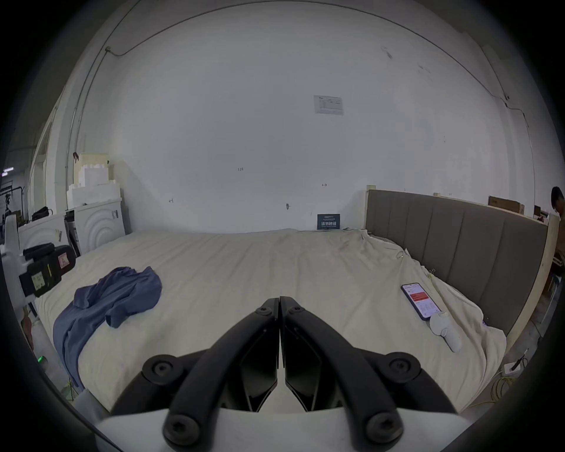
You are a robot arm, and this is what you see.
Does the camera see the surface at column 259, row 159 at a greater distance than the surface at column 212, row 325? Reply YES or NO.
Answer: YES
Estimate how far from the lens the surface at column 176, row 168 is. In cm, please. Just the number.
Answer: 114.1
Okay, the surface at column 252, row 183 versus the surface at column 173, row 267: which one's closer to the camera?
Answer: surface at column 173, row 267
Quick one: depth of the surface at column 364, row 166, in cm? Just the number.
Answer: 113.8
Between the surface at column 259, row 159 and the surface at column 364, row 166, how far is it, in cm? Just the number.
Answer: 79.9
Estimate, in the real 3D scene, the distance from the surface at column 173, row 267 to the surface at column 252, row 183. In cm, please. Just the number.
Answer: 79.3
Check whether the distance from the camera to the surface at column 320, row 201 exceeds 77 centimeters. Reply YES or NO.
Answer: YES
